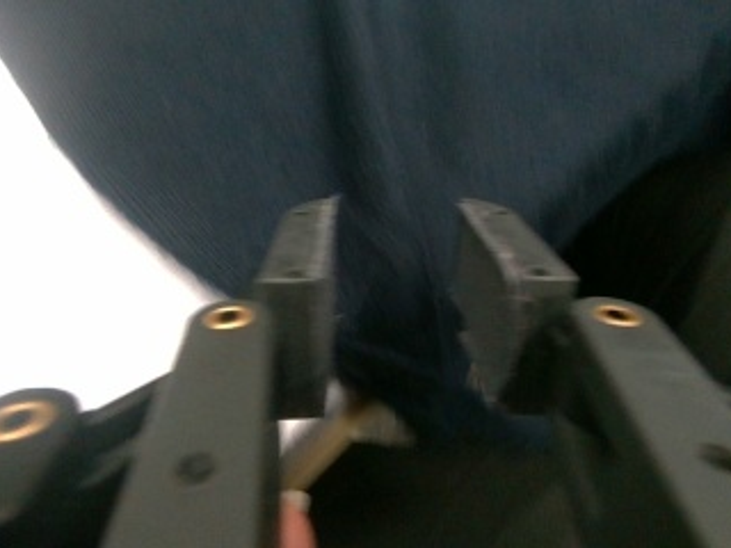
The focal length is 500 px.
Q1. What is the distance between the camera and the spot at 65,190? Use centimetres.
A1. In camera coordinates, the spot at 65,190 has a depth of 16.9 centimetres.

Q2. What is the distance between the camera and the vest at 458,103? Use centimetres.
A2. The distance from the camera to the vest at 458,103 is 18.5 centimetres.

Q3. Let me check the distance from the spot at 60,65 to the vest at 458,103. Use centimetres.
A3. distance from the spot at 60,65 to the vest at 458,103 is roughly 13.8 centimetres

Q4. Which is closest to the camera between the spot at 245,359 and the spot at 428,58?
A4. Between the spot at 245,359 and the spot at 428,58, the one closer to the camera is the spot at 245,359.

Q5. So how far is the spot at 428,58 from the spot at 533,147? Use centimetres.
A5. A string stretched from the spot at 428,58 to the spot at 533,147 would measure 5.5 centimetres.

